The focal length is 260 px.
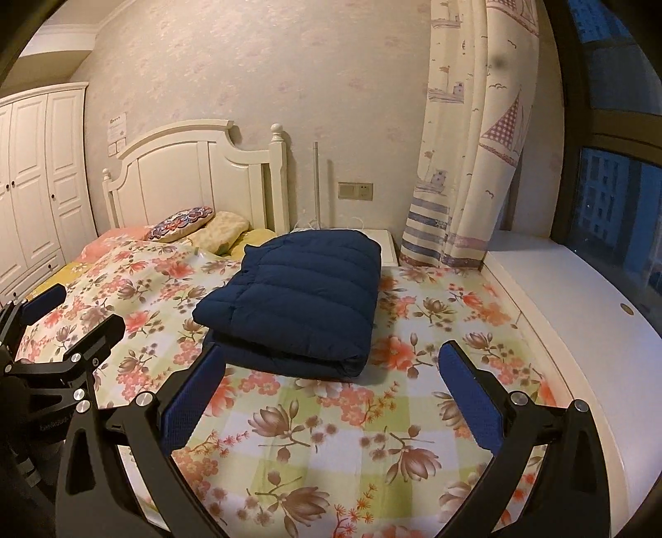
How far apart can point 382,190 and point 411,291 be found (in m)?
0.798

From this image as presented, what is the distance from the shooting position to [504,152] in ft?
1.246

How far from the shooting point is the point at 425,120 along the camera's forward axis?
81.3cm

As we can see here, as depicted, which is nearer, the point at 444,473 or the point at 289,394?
the point at 444,473

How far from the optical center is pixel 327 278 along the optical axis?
1.318 feet

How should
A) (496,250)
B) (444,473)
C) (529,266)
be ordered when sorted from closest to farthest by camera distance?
(444,473)
(529,266)
(496,250)

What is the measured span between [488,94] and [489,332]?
467 millimetres

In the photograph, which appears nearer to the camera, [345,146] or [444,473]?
[444,473]

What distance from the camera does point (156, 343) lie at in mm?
375

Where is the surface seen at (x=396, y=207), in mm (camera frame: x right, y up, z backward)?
(317, 331, -1207)

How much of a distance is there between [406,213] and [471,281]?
0.737 m

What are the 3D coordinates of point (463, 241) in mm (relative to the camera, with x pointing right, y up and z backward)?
(293, 73, -516)

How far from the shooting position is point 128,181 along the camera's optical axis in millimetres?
1305

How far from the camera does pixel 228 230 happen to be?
1.153 metres

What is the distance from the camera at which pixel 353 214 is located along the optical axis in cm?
126.4

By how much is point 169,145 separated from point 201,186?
370mm

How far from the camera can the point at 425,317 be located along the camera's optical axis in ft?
1.465
